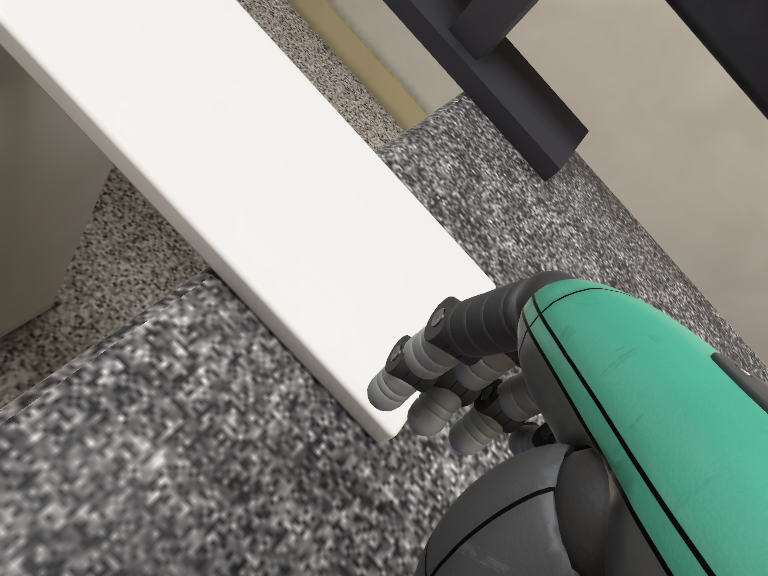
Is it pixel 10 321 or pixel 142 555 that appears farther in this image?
pixel 10 321

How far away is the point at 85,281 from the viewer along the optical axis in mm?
1385

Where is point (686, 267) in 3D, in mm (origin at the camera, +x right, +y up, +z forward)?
(1087, 74, 2197)

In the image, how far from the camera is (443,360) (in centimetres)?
18.6

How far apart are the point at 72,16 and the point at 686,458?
361 millimetres

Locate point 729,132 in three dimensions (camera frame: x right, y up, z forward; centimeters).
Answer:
(108.5, 48.8, 191.9)

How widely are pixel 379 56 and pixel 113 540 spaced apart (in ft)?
7.677

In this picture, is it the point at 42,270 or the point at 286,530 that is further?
the point at 42,270

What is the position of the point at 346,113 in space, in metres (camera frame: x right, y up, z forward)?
(-0.139, 0.648, 2.271)

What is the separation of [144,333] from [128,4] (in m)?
0.201

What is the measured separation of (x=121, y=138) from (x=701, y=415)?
0.297 meters

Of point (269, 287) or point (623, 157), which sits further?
point (623, 157)

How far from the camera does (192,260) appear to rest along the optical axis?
157.6cm

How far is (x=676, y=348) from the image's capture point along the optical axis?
0.338ft

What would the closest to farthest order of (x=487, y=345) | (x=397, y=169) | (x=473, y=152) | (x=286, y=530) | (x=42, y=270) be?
(x=487, y=345), (x=286, y=530), (x=397, y=169), (x=473, y=152), (x=42, y=270)

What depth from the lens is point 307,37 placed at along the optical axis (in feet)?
7.748

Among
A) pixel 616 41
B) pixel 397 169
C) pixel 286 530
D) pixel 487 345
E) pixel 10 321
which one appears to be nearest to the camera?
pixel 487 345

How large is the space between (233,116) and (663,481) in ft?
1.086

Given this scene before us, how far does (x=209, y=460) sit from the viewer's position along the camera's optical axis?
272mm

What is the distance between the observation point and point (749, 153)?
75.67 inches

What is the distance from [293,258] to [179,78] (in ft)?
0.409

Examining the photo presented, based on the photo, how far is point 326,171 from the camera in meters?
0.384

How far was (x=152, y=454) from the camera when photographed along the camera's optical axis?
25.9cm
